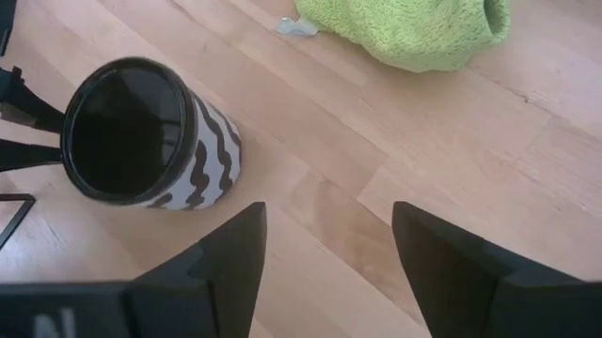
**From this vantage point, how far off is the white mug at [150, 137]?**
19.9cm

**I'd like the distance from the camera to the surface at [592, 153].**
22.2cm

**Along the viewing direction, how far away is the surface at [279, 69]?**
28.8cm

**Which lies at the greater depth: the surface at [66, 150] or the surface at [233, 192]?**
The surface at [233, 192]

**how far is the surface at [279, 69] from the white mug at [150, 137] in real life**
14.0cm

**Give me the direct distance from the surface at [158, 137] to the surface at [237, 150].**
8.4cm

**I'm trying to tell which is farther from the camera, the surface at [158, 137] or the surface at [237, 150].**
The surface at [237, 150]

**Checking: how far is the surface at [151, 144] from my camera right now?**
19.7cm

